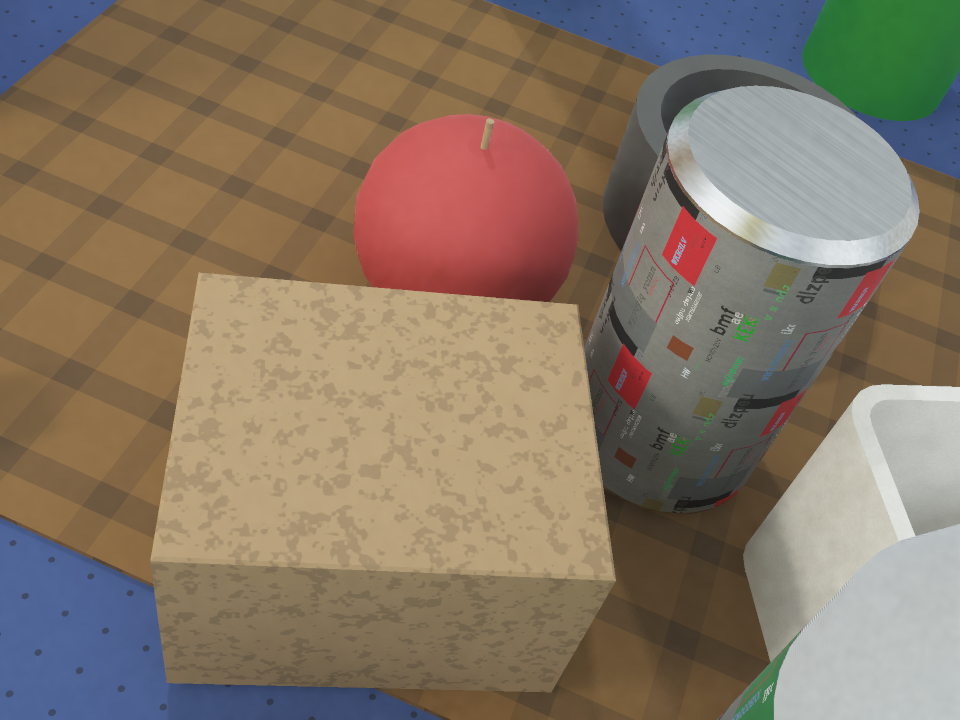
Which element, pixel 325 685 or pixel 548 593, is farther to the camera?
pixel 325 685

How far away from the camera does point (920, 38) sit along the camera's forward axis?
1.551 feet

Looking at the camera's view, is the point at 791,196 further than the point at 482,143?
No

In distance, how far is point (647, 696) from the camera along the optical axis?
0.30 meters

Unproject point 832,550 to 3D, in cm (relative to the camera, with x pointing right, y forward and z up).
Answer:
(9.3, 28.1, -5.0)

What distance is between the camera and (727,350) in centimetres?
27.4

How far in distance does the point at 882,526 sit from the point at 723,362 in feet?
0.18

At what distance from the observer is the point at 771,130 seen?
27.1 centimetres

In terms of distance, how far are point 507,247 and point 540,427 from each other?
76 millimetres

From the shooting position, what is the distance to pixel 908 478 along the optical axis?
0.31 meters

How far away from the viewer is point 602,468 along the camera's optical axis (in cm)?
33.2

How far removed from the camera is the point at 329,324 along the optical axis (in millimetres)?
276

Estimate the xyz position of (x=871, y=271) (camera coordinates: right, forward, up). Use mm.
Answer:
(94, 256, 21)

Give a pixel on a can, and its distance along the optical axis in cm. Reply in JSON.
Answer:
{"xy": [737, 288], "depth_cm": 25.9}

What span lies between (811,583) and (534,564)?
9.4 centimetres

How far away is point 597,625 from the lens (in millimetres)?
311

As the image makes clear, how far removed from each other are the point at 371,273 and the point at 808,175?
14.2 cm
